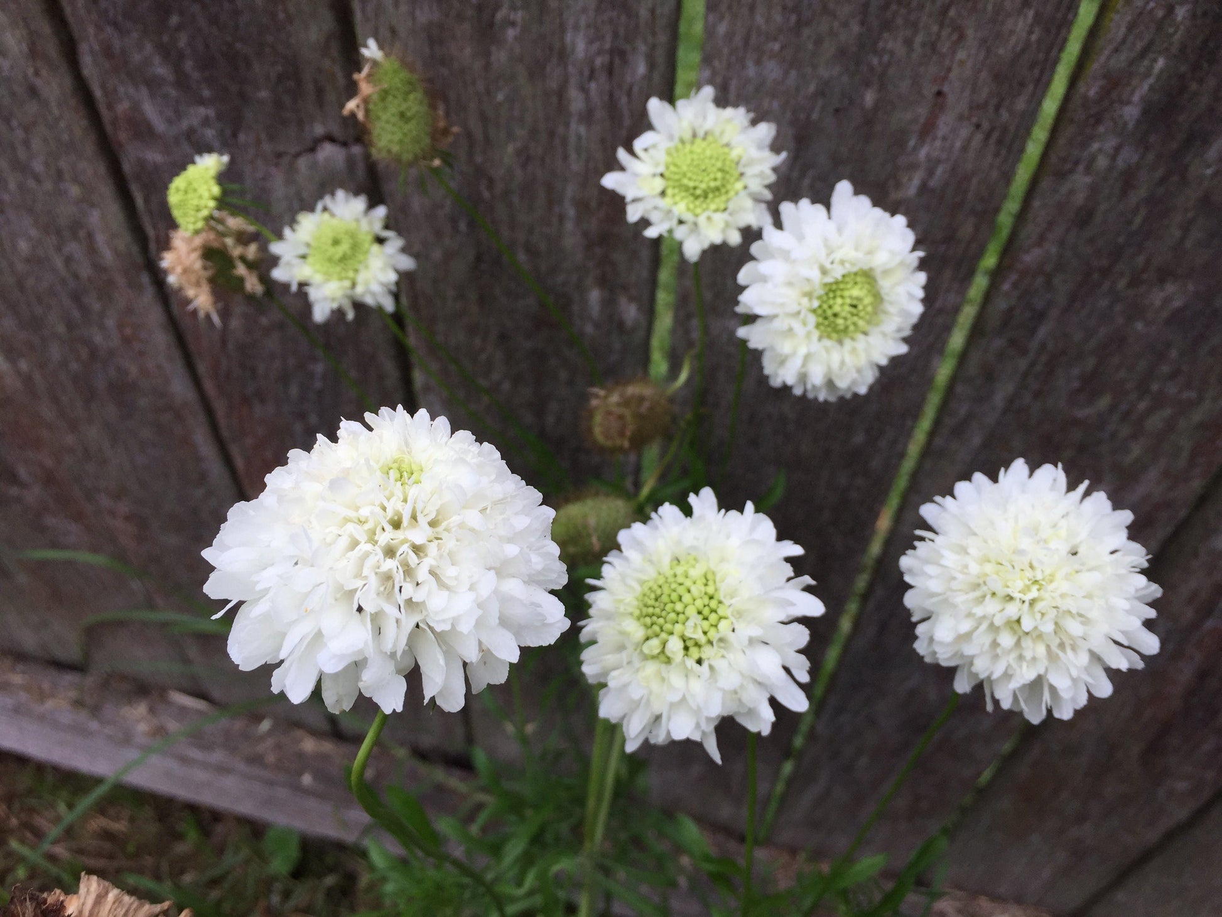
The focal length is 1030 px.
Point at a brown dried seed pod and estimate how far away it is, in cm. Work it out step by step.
Pixel: (627, 416)
Edges: (584, 429), (670, 401)
Span in pixels = √((670 − 584)² + (429 − 401)²) = 90 px
True span ≈ 2.0 cm
Distance from the camera = focal length × true span ÷ span in pixels = 1030 × 2.0 ÷ 90 = 22.9 cm
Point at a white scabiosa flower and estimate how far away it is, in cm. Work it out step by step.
Pixel: (390, 566)
Edges: (204, 588), (559, 549)
Span in pixels = √((559 − 204)² + (588 − 549)²) = 357 px
True span ≈ 5.4 cm
Distance from the camera = focal length × true span ÷ span in pixels = 1030 × 5.4 ÷ 357 = 15.6 cm
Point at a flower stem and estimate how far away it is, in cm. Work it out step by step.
Pixel: (520, 273)
Edges: (435, 168), (601, 383)
Span in pixels = √((601 − 435)² + (383 − 168)²) = 272 px
True span ≈ 5.7 cm
Distance from the camera = focal length × true span ÷ span in pixels = 1030 × 5.7 ÷ 272 = 21.6 cm
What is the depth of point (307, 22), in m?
0.21
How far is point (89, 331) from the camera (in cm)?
26.3
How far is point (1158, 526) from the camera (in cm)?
24.1
